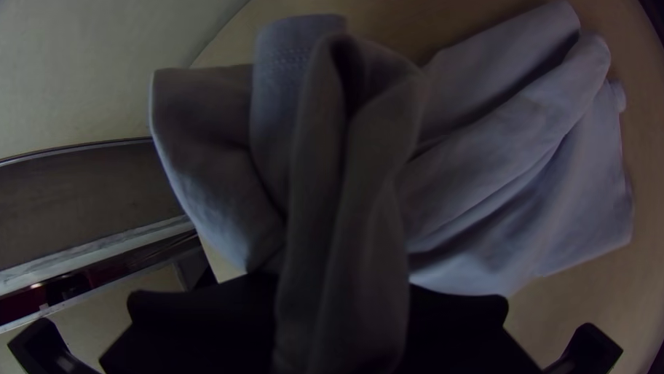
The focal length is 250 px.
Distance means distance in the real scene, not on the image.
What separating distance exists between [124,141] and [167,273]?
650mm

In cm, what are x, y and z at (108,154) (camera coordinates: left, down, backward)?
(51.6, -8.2, -41.0)

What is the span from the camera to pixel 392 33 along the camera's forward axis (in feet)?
0.643

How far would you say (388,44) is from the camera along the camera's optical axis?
0.653 feet

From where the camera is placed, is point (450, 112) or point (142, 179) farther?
point (142, 179)

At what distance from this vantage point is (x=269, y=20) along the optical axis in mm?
245

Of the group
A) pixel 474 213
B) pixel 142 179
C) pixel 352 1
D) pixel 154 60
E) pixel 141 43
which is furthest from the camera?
pixel 142 179

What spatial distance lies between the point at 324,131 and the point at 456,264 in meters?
0.145

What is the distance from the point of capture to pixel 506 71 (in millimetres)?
150

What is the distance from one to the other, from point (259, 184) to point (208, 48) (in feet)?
1.124

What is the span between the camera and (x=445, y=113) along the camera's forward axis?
0.174 m

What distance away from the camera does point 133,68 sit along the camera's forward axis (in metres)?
0.266

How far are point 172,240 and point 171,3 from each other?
0.868 m

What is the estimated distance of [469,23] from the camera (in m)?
0.161

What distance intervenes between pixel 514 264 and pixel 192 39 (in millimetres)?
464

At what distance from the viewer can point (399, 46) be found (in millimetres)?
195

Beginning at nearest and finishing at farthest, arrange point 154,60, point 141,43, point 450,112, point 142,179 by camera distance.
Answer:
point 450,112 → point 141,43 → point 154,60 → point 142,179

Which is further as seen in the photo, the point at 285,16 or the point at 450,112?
the point at 285,16

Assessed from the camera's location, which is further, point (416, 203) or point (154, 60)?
point (154, 60)

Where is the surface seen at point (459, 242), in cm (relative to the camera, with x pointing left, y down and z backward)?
(-8.8, 3.7, -15.4)

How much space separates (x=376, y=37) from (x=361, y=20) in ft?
0.086

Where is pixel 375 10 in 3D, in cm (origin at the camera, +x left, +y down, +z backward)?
(-4.5, -17.2, -19.9)

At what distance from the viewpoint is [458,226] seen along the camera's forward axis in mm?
153
